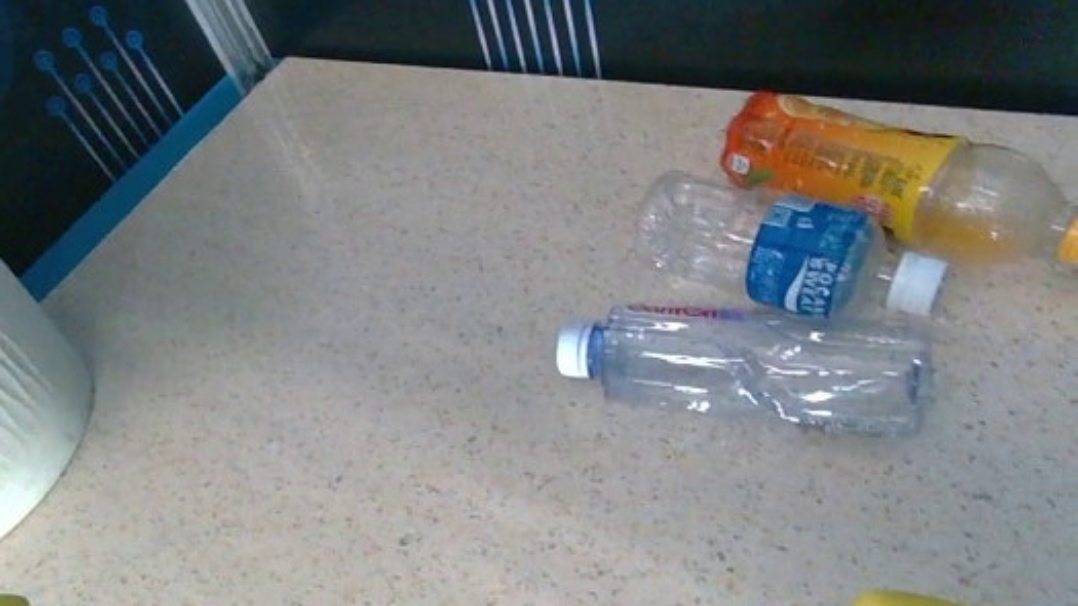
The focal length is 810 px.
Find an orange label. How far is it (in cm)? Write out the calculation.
Position in the image: (787, 142)
Edge pixels: (731, 122), (925, 187)
Size in the image = √((925 − 731)² + (187 − 122)²) = 205 px
Actual size ≈ 11.8 cm
Depth = focal length × actual size ÷ size in the image = 810 × 11.8 ÷ 205 = 46.6 cm
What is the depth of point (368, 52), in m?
0.825
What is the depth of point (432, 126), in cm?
70.5
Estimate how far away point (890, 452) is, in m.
0.396
